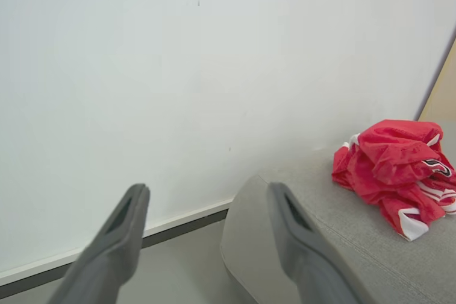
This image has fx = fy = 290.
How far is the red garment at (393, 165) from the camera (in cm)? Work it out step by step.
True size ≈ 15.9 cm
Endpoints: (370, 127), (429, 223)
Size in pixels = √((429 − 370)² + (223 − 127)²) = 113 px
Distance from the camera = focal length × true size / size in pixels = 290 × 15.9 / 113 = 40.8 cm
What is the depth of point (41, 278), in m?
0.658
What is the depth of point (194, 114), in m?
0.699
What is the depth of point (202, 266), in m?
0.782
